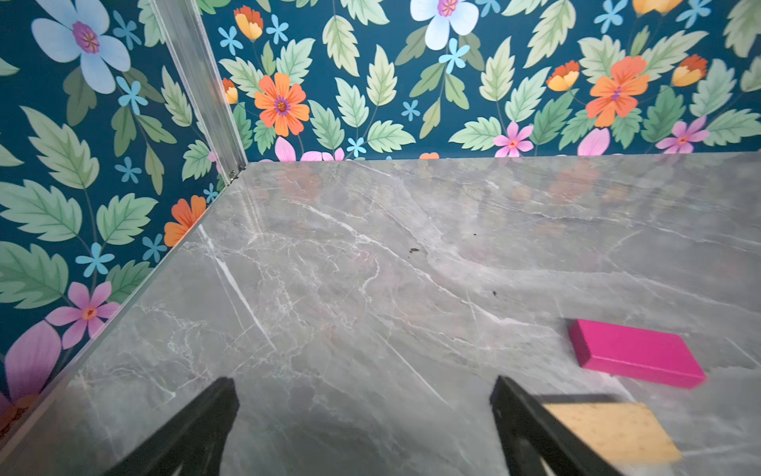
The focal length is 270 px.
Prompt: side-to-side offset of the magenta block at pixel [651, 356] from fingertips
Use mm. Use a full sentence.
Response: The lateral shift required before the jaws line up with the magenta block at pixel [651, 356] is 179mm right.

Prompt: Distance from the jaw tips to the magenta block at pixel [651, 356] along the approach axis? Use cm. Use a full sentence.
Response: Looking down the gripper's axis, the fingertips are behind the magenta block at pixel [651, 356] by 5.7cm.

